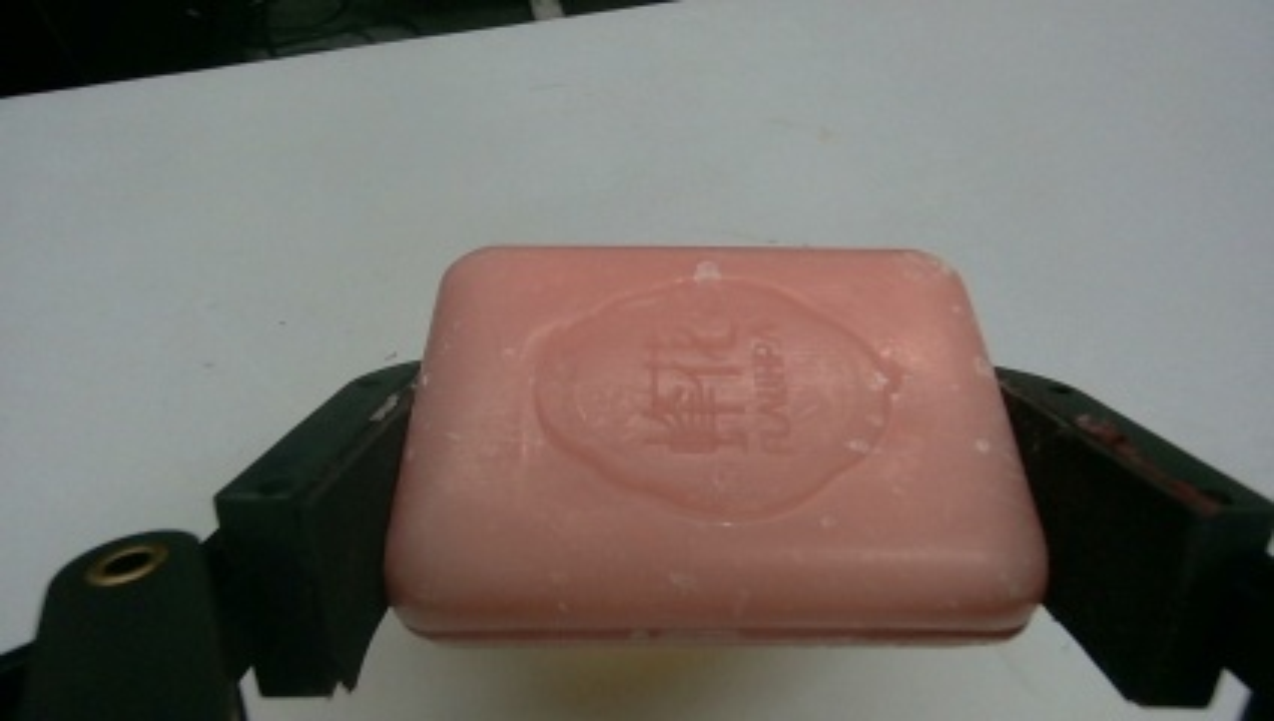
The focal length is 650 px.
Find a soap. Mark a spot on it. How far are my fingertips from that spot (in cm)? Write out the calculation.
Where the fingertips would meet: at (696, 398), depth ≈ 11.2 cm
Soap: at (713, 443), depth ≈ 7.6 cm
Ahead = object depth - fingertip depth = 7.6 - 11.2 = -3.6 cm
Right of the fingertips ≈ -0.1 cm
Down from the fingertips ≈ 0.3 cm
Straight-line distance = sqrt(ahead^2 + right^2 + down^2) = sqrt((-3.6)^2 + (-0.1)^2 + 0.3^2) = 3.6 cm
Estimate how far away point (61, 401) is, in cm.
21.0
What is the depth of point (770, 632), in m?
0.071
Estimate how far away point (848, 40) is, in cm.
33.0
